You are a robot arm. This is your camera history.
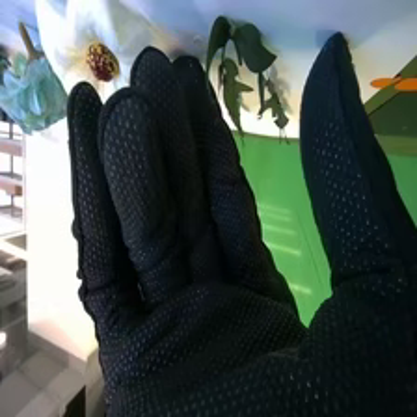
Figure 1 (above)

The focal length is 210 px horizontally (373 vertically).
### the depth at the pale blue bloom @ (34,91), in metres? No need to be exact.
In this image, the depth of the pale blue bloom @ (34,91) is roughly 0.1 m.

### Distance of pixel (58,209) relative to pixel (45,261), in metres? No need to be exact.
The straight-line distance between pixel (45,261) and pixel (58,209) is 0.4 m.

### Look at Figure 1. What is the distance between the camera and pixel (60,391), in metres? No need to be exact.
From where the picture was taken, pixel (60,391) is about 2.5 m away.

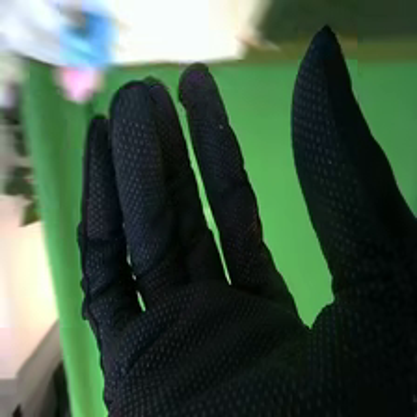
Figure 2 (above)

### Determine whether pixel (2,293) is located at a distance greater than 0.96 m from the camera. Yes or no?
yes

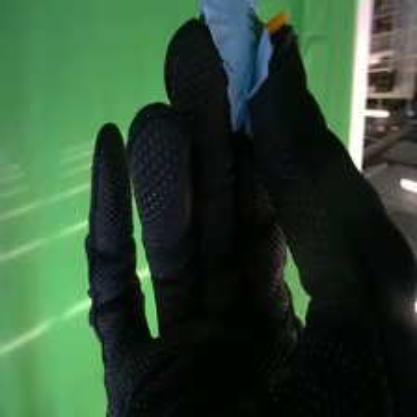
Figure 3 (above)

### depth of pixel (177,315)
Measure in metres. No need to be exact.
The scene depth at pixel (177,315) is 0.1 m.

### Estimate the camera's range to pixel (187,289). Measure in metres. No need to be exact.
Seen from the camera, pixel (187,289) lies at a depth of 0.1 m.

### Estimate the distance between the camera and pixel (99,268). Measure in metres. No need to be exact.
The depth of pixel (99,268) is 0.1 m.

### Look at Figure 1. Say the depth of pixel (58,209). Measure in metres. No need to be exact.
The camera is separated from pixel (58,209) by 2.6 m.

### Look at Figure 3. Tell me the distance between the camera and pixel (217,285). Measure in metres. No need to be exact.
Relative to the camera, pixel (217,285) sits at a depth of 0.1 m.

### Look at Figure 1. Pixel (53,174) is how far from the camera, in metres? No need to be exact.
The camera sees pixel (53,174) at a depth of 2.6 m.

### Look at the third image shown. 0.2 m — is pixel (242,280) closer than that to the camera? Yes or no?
yes

